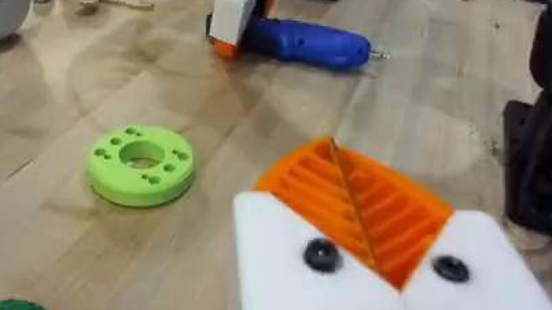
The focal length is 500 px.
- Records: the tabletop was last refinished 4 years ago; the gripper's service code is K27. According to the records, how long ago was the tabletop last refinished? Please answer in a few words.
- 4 years ago
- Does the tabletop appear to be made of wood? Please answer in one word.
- Yes
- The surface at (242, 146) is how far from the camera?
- 466mm
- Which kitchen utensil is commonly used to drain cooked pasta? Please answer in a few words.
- A colander
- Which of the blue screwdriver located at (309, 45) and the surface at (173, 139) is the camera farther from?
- the blue screwdriver located at (309, 45)
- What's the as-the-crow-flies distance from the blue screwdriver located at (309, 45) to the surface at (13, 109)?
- 332mm
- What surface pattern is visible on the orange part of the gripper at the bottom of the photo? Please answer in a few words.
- Slanted parallel ridges
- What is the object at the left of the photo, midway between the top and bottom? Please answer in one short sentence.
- It is a thick, light green ring with small holes around its central opening.
